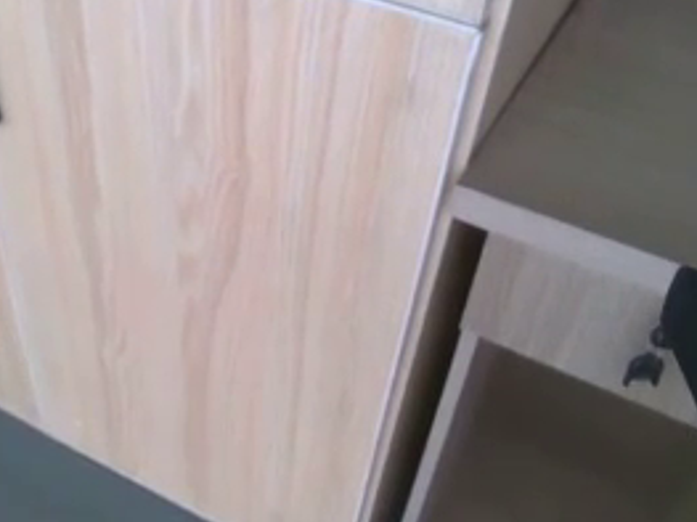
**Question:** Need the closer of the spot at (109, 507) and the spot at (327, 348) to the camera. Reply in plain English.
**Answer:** The spot at (327, 348) is closest.

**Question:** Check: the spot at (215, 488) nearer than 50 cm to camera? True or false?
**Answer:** False

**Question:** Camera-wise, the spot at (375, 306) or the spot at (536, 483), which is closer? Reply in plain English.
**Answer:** the spot at (375, 306)

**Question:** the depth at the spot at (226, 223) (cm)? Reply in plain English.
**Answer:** It's 72.6 cm away.

